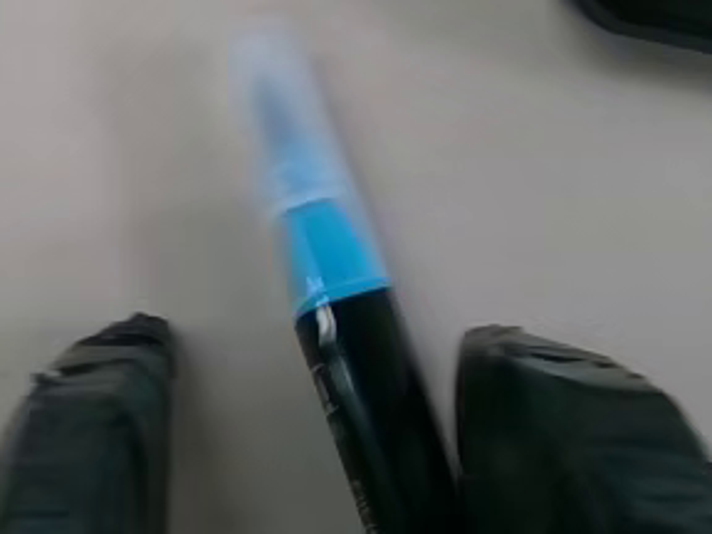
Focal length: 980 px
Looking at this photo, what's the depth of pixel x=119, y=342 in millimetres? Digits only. 90
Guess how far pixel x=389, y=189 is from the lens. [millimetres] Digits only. 115
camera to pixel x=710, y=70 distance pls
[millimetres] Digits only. 132
